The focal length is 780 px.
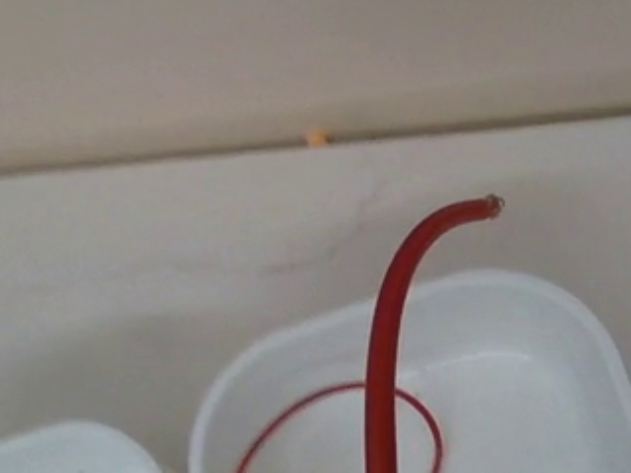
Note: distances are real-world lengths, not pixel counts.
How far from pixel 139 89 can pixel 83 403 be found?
15.6 centimetres

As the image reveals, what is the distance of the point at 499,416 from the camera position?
1.050ft

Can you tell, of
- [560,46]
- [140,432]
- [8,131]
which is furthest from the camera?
[8,131]

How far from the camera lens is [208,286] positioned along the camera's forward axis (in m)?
0.392

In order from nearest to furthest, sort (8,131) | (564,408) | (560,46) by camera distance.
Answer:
1. (564,408)
2. (560,46)
3. (8,131)

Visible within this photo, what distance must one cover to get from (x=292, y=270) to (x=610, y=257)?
5.86 inches

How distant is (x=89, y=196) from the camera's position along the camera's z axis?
1.435 feet

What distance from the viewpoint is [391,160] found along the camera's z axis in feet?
1.281

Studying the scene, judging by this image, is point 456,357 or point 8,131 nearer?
point 456,357

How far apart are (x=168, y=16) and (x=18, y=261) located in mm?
172

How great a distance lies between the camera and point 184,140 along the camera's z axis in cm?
43.0

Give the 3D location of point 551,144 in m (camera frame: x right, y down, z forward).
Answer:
(0.112, -0.043, 0.369)

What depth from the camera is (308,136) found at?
0.417m

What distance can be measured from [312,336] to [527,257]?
0.371 feet

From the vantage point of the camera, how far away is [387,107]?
1.287 ft

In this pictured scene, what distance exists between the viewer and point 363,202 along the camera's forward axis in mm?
385

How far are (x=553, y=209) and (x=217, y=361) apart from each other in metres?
0.174

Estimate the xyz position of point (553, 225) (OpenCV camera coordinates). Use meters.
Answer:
(0.109, -0.005, 0.352)

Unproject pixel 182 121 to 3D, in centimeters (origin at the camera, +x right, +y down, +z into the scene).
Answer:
(-6.7, -5.8, 41.2)

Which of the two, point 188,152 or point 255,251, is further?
point 188,152

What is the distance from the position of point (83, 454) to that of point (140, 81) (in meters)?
0.175

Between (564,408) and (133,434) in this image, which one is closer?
(564,408)

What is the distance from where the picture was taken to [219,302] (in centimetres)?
38.7
